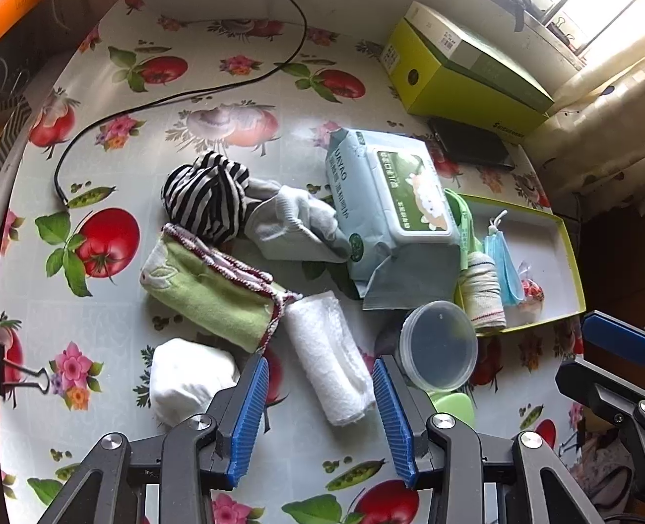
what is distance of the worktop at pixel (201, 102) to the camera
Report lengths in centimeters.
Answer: The camera is 30.3cm from the worktop at pixel (201, 102).
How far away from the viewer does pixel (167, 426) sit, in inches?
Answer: It's 7.5in away.
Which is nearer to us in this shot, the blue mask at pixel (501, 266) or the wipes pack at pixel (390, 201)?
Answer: Looks like the wipes pack.
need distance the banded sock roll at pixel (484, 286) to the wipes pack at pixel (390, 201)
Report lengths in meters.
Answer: Straight line: 0.127m.
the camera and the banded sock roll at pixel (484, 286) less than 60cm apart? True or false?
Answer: true
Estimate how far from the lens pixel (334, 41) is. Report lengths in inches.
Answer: The depth is 16.6in.
